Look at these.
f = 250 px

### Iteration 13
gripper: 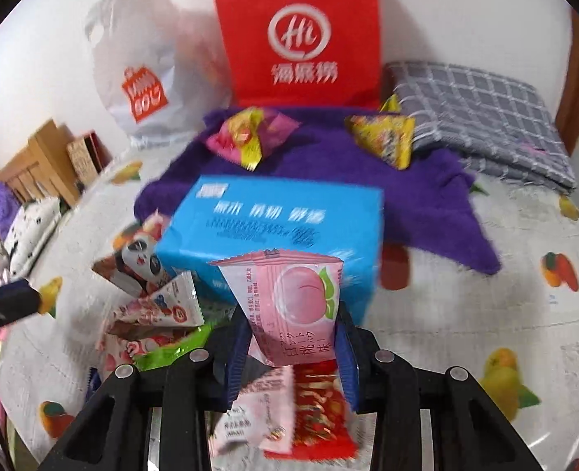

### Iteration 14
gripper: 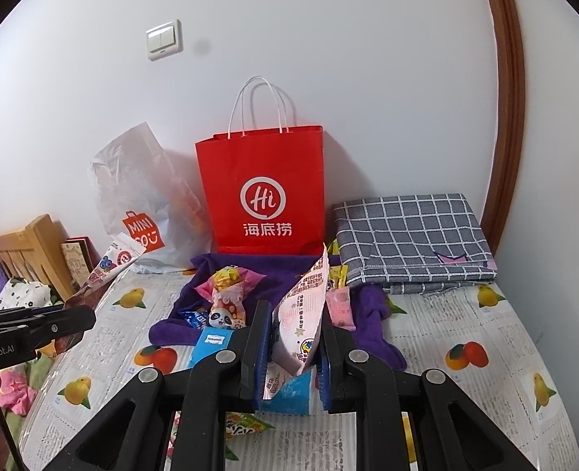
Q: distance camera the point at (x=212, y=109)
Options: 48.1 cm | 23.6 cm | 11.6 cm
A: 48.1 cm
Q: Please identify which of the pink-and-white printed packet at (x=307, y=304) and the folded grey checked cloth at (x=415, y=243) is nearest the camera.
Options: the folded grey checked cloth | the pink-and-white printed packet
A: the pink-and-white printed packet
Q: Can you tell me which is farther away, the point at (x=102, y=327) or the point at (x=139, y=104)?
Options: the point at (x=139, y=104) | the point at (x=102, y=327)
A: the point at (x=139, y=104)
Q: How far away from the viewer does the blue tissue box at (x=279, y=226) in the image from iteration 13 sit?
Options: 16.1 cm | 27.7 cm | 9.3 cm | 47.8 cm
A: 16.1 cm
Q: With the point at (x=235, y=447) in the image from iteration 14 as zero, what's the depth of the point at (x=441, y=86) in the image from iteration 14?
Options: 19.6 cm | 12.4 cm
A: 19.6 cm
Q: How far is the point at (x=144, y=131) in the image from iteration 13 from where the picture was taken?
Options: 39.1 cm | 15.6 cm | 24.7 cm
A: 39.1 cm
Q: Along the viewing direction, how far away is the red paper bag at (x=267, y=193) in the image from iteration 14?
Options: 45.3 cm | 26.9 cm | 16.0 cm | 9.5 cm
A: 45.3 cm
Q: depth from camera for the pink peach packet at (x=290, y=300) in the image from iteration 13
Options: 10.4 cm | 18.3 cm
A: 10.4 cm
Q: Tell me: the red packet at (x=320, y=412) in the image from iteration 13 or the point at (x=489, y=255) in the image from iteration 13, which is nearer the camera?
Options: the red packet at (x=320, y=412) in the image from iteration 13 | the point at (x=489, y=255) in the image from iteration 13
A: the red packet at (x=320, y=412) in the image from iteration 13
